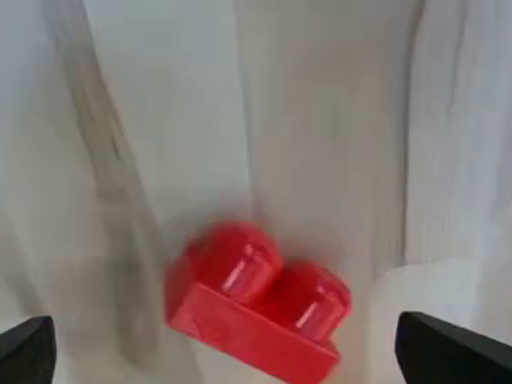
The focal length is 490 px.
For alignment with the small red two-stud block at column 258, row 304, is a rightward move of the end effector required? yep
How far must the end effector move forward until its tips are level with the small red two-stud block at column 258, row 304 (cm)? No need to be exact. 5
